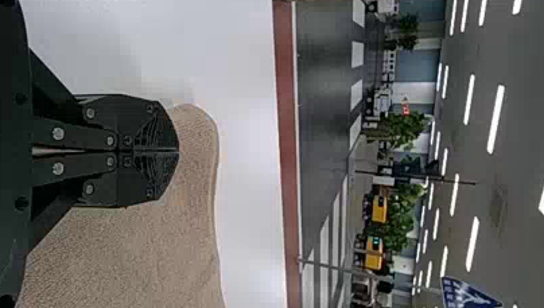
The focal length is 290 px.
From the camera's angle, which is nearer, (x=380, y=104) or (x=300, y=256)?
(x=300, y=256)

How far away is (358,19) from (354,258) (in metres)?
6.238

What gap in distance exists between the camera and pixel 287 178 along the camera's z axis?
125.39 inches

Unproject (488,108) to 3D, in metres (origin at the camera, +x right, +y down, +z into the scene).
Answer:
(4.479, -0.951, 5.913)

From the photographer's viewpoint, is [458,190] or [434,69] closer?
[458,190]

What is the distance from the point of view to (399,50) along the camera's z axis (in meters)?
12.775

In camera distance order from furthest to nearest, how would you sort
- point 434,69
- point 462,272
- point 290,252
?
point 434,69, point 462,272, point 290,252

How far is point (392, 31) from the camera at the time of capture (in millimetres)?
12595

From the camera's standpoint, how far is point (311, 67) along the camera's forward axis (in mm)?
3654

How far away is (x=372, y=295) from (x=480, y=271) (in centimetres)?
319.7

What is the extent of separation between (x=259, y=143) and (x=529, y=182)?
16.293 ft

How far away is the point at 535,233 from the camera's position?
11.969 feet

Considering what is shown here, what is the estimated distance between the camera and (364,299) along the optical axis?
316.86 inches

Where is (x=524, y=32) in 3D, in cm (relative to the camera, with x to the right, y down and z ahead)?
(393.9, -189.4, 443.0)

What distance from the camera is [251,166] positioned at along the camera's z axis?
0.415 meters

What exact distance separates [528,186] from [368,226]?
6431 mm

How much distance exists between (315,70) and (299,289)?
285.9 centimetres

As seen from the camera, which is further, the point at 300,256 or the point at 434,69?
the point at 434,69

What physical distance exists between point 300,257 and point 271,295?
3.408m

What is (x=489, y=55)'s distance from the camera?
6120 millimetres

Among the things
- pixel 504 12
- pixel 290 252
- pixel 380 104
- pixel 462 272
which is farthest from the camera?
pixel 380 104

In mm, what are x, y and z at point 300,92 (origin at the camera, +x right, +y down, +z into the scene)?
(333, -715, 3352)

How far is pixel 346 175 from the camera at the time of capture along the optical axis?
21.663 feet
